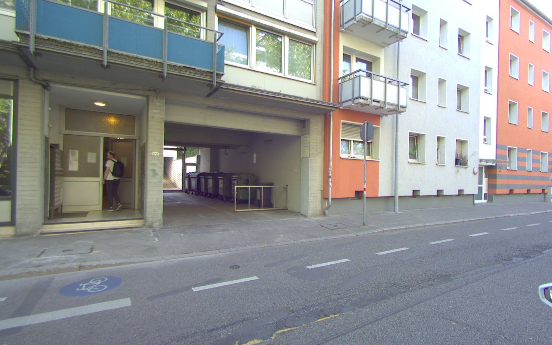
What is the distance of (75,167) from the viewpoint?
8.67m

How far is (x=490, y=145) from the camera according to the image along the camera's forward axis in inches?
654

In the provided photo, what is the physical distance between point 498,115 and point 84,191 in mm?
21234

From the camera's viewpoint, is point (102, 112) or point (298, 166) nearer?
point (102, 112)

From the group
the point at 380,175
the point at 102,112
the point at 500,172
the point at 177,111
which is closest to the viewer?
the point at 177,111

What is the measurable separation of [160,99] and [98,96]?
5.58ft

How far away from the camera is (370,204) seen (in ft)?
38.5

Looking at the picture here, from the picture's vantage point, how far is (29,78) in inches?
244

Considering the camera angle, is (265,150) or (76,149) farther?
(265,150)

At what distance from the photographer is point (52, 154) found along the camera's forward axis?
282 inches

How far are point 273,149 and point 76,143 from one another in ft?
23.4

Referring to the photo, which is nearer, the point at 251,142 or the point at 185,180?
the point at 251,142

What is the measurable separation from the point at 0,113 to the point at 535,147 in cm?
2839

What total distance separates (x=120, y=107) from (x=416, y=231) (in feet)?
31.9

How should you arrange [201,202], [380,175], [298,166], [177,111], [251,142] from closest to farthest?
1. [177,111]
2. [298,166]
3. [380,175]
4. [201,202]
5. [251,142]

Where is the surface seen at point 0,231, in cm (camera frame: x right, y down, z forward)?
(-594, 117, 606)

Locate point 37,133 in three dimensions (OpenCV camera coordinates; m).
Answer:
(-5.36, -0.87, 6.29)

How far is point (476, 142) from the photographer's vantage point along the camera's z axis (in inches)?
624

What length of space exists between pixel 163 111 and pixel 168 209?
12.2 feet

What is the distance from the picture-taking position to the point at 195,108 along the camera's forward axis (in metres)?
8.55

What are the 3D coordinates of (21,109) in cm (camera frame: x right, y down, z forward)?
(-555, -134, 612)

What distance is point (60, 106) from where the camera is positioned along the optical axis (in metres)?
8.46

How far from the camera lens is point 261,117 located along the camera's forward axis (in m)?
9.71
